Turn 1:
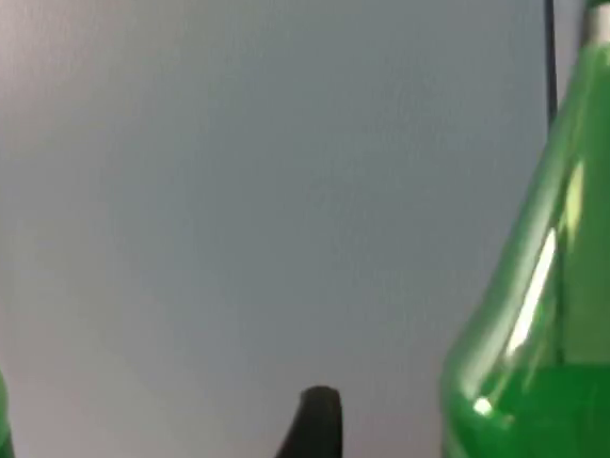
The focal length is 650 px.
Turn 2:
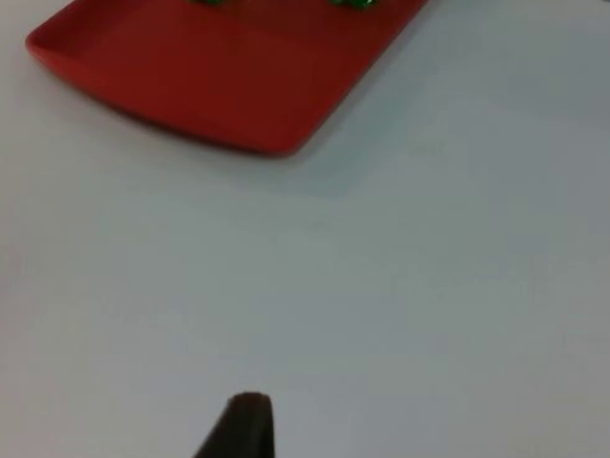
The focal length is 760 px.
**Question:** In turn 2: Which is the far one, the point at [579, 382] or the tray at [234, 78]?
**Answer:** The more distant is the tray at [234, 78].

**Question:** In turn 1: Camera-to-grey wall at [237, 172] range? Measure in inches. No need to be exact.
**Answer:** Close to 11 in.

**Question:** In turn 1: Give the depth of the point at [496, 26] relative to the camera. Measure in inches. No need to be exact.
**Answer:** About 9 in.

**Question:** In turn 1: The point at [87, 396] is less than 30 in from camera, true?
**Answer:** yes

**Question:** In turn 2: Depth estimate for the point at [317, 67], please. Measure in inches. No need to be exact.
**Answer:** Depth: 25 in.

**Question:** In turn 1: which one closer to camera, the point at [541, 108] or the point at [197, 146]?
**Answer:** The point at [541, 108] is the nearer one.

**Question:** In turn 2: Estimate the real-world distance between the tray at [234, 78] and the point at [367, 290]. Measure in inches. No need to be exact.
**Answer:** My estimate is 9 in.

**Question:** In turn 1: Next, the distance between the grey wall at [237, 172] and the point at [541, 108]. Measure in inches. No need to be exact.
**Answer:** 5 in or so.

